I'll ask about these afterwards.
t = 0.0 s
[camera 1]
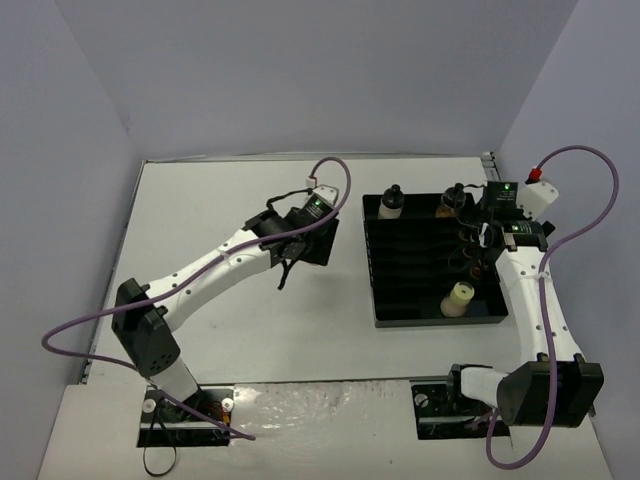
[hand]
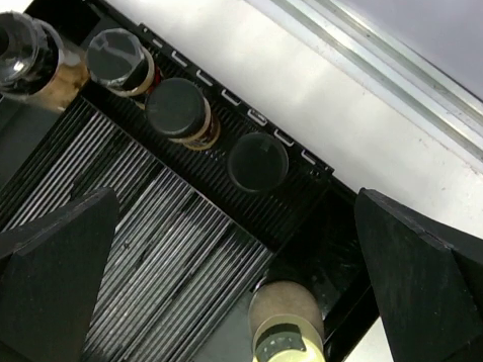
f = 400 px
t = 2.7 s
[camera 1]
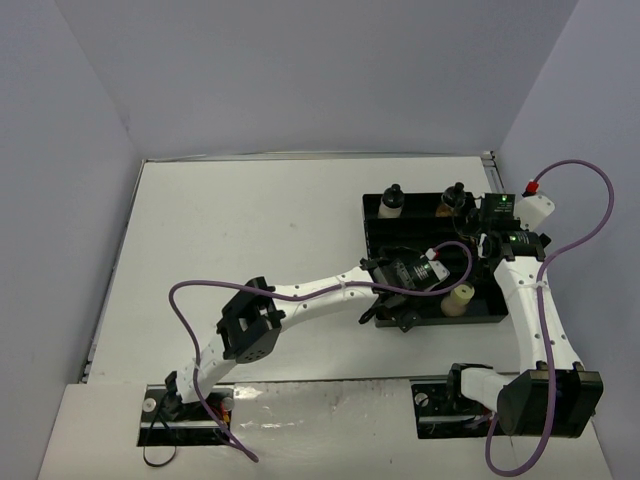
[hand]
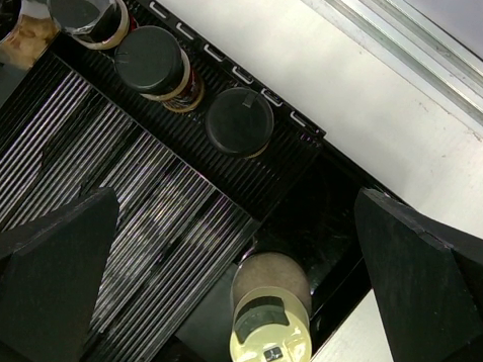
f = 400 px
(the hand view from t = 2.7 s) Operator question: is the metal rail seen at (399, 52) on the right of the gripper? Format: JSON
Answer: {"answer": true}
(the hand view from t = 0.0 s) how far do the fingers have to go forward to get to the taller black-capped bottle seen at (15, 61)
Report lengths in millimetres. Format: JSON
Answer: {"answer_mm": 137}
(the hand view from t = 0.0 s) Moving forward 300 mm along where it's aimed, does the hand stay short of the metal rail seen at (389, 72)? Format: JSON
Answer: {"answer": false}
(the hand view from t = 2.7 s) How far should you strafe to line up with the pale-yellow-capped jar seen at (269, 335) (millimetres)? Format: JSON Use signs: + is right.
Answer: {"right_mm": 20}
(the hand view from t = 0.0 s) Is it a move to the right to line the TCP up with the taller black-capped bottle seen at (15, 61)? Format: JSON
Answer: {"answer": false}
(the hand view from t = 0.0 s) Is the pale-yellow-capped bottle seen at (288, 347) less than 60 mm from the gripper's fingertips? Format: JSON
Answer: {"answer": false}
